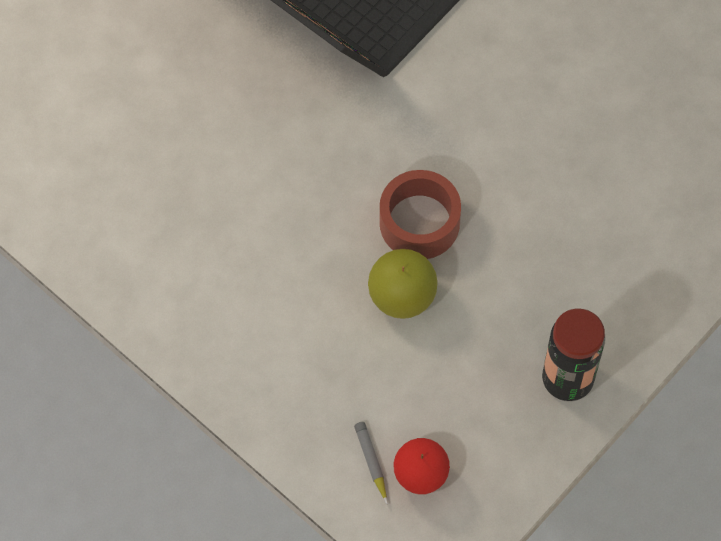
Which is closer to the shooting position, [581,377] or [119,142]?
[581,377]

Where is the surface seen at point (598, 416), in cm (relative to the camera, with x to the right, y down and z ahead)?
(28.3, 17.3, 236.4)

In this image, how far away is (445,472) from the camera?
90.27 inches

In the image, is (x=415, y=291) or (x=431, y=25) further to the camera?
(x=431, y=25)

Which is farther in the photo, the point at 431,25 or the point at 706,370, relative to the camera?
the point at 706,370

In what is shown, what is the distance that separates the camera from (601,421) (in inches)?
92.96

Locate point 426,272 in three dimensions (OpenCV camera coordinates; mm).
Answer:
(79, 2, 2368)

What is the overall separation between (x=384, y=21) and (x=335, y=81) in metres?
0.103

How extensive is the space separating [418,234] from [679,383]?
0.952 metres

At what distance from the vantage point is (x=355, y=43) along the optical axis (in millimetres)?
2560

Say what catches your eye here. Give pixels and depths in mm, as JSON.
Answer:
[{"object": "marker", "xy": [371, 457], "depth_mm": 2331}, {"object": "jar", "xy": [573, 355], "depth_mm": 2239}]

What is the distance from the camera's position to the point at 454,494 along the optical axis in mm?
2327

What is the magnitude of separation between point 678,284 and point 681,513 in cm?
79.8

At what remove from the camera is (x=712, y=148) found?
250.8 centimetres

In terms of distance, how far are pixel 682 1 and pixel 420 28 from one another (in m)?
0.344

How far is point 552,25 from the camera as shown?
101.67 inches

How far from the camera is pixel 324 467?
2.341m

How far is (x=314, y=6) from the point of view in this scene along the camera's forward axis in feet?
8.471
